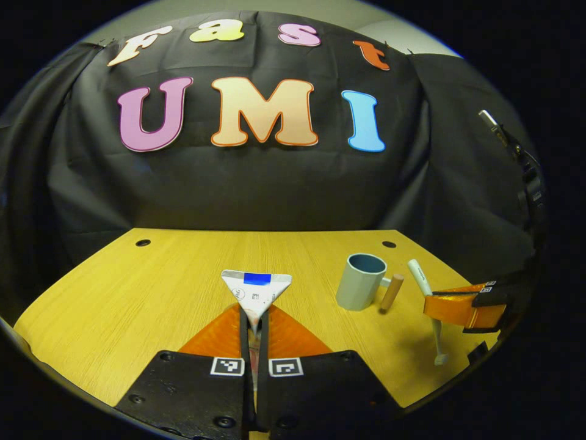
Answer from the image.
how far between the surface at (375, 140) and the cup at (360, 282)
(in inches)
~23.3 inches
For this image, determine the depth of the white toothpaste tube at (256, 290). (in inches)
I'd say 5.2 inches.
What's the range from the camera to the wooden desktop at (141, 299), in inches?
10.2 inches.
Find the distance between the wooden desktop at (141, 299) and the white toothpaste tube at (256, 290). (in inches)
I'd say 12.1 inches.
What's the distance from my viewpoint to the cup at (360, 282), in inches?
Depth: 11.5 inches.
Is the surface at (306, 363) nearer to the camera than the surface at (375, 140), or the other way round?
The nearer one is the surface at (306, 363).
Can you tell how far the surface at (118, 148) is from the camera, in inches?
About 16.7 inches.
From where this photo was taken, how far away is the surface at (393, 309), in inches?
About 12.5 inches from the camera.
